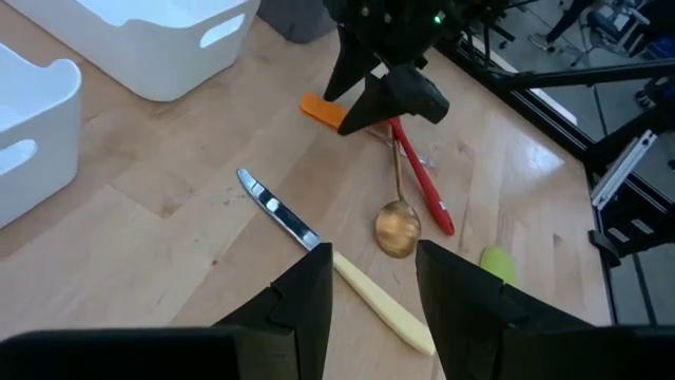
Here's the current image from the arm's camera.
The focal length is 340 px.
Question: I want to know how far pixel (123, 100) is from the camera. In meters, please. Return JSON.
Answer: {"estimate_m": 0.272}

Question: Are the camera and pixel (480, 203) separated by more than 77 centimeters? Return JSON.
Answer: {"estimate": false}

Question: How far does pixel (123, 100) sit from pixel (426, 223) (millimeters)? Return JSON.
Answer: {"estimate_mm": 295}

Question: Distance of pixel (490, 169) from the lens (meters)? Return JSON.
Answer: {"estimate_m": 0.467}

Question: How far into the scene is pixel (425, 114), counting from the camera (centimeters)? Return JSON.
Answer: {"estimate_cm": 27.5}

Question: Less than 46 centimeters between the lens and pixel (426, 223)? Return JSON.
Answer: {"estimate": true}

